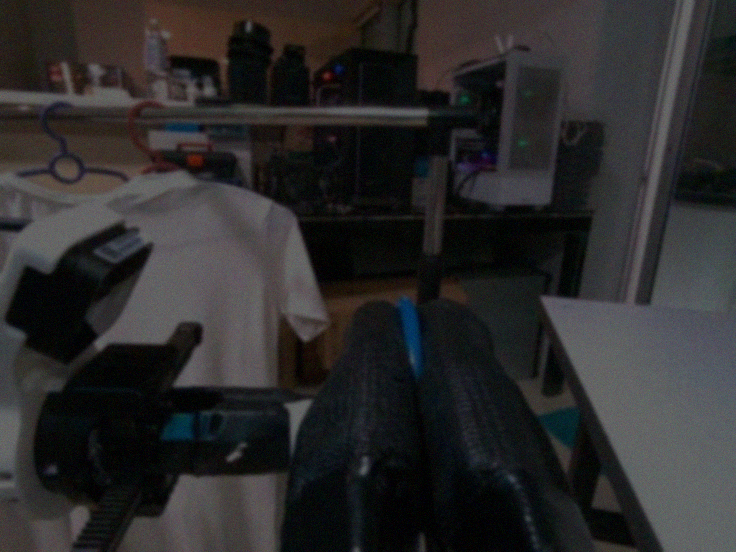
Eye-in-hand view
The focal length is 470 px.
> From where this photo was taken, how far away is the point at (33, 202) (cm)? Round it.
63cm.
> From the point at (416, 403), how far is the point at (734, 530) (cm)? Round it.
22cm.
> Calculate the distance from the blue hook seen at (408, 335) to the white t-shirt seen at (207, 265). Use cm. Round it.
66cm.
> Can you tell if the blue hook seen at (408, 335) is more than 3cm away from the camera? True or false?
True.
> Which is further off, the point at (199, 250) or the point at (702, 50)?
The point at (702, 50).
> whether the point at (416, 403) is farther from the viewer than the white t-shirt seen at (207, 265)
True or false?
False.
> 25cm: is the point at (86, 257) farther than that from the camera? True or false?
False.
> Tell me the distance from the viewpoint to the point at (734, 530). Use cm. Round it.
20cm.
